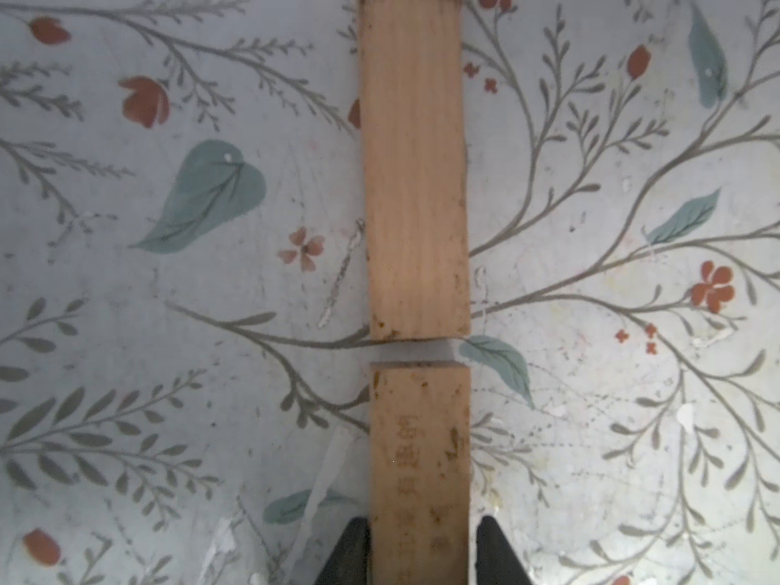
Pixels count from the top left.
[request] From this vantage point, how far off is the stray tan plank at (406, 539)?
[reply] 3.3 inches.
